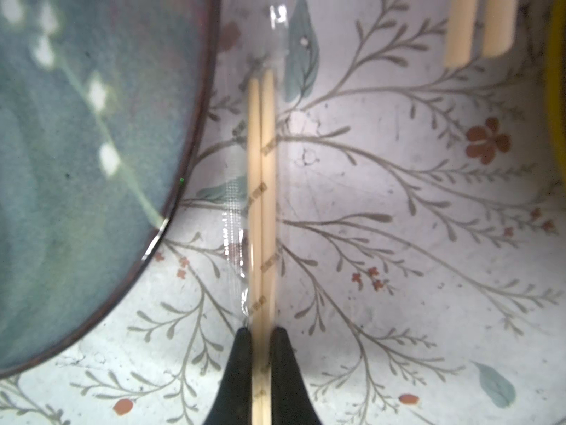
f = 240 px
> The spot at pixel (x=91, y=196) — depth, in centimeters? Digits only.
6.5
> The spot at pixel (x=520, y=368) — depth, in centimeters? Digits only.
10.7
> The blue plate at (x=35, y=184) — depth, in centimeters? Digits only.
6.8
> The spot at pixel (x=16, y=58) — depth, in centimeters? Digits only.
6.2
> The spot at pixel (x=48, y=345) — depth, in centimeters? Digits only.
6.4
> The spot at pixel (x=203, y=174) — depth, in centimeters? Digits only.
8.1
